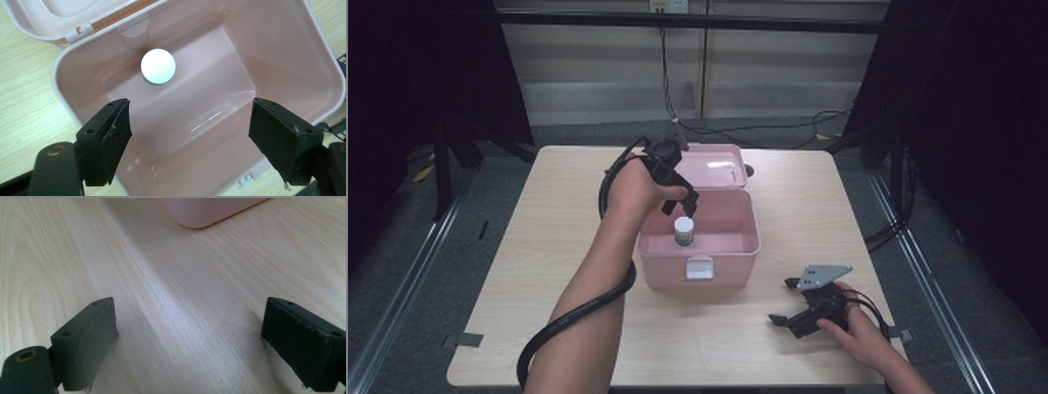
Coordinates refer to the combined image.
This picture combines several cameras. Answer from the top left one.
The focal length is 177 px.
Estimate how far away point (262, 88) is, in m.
0.271
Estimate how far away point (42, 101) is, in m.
0.234
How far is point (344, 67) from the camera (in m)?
0.254
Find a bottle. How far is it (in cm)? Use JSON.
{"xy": [157, 66], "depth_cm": 20.4}
